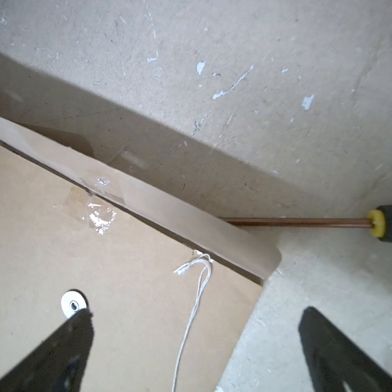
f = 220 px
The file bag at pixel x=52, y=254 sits 0.149 meters from the gripper's fingertips.
